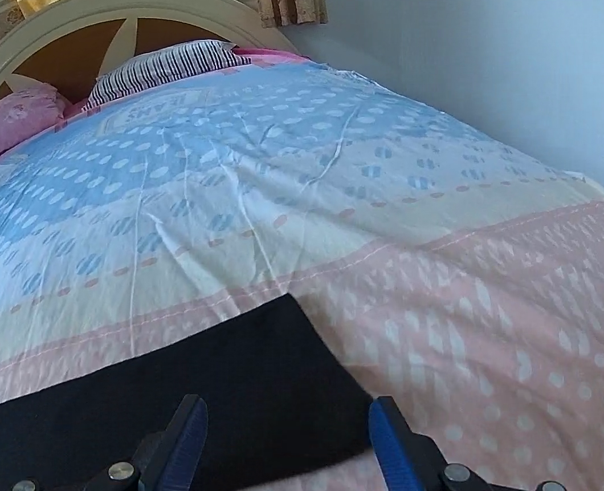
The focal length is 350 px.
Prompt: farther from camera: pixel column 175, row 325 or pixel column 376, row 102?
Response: pixel column 376, row 102

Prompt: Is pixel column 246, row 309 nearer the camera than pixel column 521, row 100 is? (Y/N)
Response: Y

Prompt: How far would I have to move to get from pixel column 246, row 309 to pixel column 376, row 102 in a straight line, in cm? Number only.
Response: 54.7

